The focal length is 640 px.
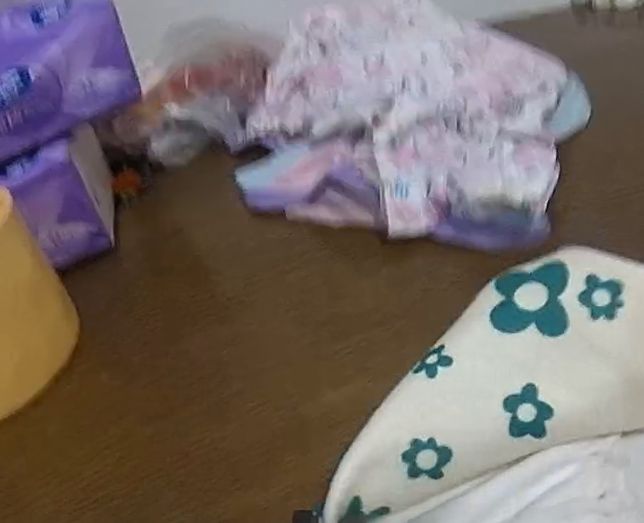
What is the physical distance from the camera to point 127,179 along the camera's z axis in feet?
1.39

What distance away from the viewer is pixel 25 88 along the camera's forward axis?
0.986ft

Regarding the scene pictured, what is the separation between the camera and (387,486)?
0.505ft

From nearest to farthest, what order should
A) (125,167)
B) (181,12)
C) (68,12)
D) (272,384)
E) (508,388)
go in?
(508,388)
(272,384)
(68,12)
(125,167)
(181,12)

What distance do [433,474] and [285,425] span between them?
0.252ft

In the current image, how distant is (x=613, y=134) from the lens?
34.7 centimetres

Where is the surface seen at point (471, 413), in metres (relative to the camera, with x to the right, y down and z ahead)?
(0.039, 0.039, 0.159)

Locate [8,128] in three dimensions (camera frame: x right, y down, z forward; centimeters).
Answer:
(-16.5, -7.7, 30.5)

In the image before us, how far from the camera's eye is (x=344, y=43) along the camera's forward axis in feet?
1.39

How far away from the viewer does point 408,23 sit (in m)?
0.42

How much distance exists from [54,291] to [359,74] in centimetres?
22.7

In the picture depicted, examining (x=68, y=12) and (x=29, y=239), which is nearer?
(x=29, y=239)

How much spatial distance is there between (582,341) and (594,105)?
0.28 meters

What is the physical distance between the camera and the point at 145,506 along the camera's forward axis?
20.3cm

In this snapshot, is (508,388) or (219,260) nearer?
(508,388)

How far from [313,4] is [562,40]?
226 mm

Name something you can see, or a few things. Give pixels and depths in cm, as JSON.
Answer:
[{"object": "tissue packs", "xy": [19, 93], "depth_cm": 30.0}, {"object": "garment", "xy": [624, 349], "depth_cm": 15.7}]

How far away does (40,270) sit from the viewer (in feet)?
0.91
